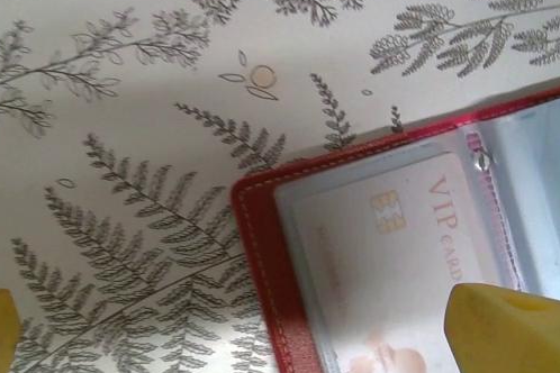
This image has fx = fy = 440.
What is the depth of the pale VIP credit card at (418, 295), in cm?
13.8
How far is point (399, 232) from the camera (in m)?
0.133
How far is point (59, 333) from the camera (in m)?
0.130
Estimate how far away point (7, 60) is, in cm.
13.1
